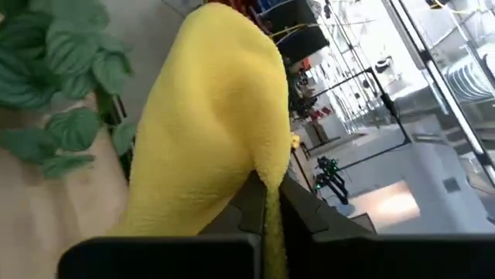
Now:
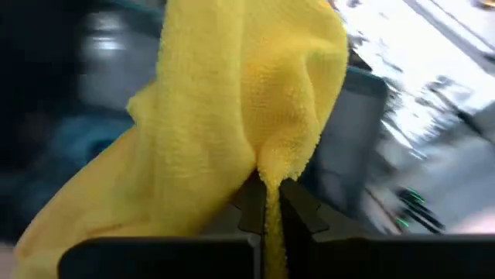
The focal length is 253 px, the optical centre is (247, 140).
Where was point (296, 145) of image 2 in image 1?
moved
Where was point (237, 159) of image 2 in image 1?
moved
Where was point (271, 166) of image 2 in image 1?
moved
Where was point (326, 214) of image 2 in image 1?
on the gripper
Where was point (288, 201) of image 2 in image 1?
on the gripper
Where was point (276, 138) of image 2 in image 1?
moved
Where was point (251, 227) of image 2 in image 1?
on the gripper
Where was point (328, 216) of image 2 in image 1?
on the gripper
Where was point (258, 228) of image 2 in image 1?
on the gripper
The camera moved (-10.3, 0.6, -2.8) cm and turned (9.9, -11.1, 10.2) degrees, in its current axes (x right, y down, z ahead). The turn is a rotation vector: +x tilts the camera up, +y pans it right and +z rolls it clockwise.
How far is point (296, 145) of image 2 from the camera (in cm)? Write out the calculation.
In image 1: it moved, so can't triangulate
Depth ≈ 9.8 cm
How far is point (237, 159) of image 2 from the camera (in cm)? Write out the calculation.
In image 1: it moved, so can't triangulate
Depth ≈ 9.5 cm
